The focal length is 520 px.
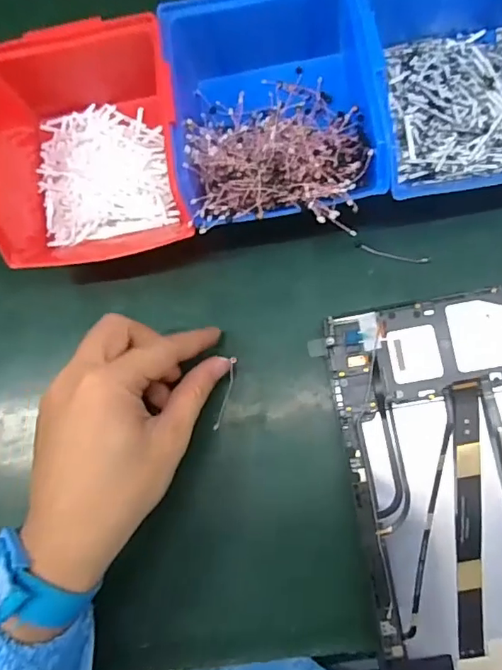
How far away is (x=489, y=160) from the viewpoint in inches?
12.79

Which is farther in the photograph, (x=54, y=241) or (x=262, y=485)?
(x=54, y=241)

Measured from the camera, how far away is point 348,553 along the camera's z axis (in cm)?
30.6

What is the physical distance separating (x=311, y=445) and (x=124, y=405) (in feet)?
0.40

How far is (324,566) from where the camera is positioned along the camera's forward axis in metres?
0.31

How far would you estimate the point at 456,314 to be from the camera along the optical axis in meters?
0.30

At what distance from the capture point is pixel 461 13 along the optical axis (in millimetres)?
351

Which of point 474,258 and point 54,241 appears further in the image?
point 54,241

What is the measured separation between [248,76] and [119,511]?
30.0 centimetres

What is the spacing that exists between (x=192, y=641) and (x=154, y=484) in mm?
109

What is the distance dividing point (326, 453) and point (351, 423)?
3.5 cm

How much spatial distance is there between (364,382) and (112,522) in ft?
0.51

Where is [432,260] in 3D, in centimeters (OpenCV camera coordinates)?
(11.9, -4.8, 33.5)

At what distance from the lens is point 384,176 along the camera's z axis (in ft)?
0.99

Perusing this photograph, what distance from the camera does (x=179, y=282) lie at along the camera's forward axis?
355 millimetres

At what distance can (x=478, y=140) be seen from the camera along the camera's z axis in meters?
0.33

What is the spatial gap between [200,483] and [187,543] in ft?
0.12

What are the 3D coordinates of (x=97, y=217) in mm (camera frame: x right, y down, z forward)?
(-101, -78, 364)

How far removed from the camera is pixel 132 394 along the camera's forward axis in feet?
0.90

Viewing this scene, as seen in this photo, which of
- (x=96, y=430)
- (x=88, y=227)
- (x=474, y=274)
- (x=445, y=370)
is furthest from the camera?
(x=88, y=227)

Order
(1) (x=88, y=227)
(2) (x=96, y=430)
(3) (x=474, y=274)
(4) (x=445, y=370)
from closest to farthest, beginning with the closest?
(2) (x=96, y=430)
(4) (x=445, y=370)
(3) (x=474, y=274)
(1) (x=88, y=227)

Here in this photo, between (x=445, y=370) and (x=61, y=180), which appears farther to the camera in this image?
(x=61, y=180)

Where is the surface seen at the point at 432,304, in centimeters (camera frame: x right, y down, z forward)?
(11.0, -1.8, 30.7)
